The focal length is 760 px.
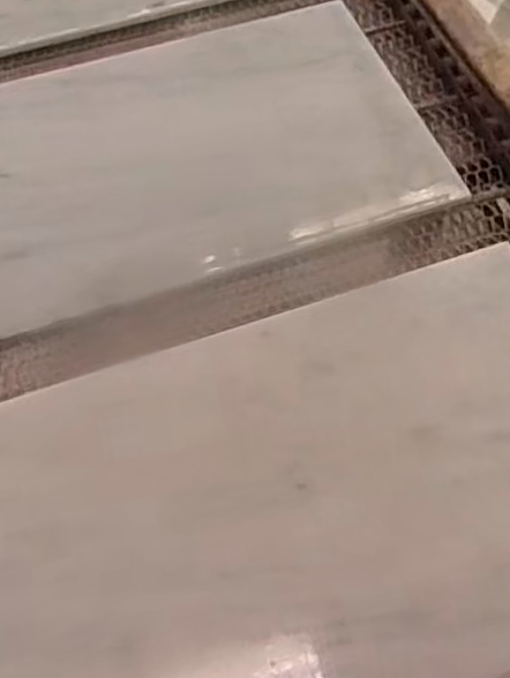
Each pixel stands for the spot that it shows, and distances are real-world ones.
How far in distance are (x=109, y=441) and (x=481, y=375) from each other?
30.5 cm

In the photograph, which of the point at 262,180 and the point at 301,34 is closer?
the point at 262,180

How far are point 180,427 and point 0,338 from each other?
0.188m

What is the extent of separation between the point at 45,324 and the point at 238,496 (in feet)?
0.740

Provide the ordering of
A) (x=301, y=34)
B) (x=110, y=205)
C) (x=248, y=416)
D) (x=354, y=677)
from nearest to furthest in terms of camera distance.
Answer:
1. (x=354, y=677)
2. (x=248, y=416)
3. (x=110, y=205)
4. (x=301, y=34)

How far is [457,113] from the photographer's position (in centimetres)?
77.9

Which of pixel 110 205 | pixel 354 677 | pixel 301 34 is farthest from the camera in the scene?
pixel 301 34

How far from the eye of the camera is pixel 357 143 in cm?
74.8

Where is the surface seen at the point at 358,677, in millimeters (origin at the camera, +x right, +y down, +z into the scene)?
(68, 223, 530)

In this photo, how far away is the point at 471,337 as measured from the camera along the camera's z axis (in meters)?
0.655

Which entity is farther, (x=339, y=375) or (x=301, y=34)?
(x=301, y=34)

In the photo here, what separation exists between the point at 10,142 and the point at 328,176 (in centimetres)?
31.3

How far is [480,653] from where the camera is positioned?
21.21 inches

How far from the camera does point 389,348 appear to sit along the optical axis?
643mm

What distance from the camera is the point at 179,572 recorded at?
0.551 m

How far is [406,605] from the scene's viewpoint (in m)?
0.551

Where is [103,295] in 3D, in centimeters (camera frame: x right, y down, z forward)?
(-13.3, -3.9, 66.4)

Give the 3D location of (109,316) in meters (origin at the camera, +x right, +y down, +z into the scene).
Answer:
(-0.126, -0.021, 0.656)

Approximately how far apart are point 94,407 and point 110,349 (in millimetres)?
82

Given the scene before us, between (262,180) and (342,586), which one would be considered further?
(262,180)

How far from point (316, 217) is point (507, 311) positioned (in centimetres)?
18.7

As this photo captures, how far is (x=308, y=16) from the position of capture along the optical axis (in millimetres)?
839

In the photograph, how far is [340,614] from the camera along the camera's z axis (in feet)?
1.792
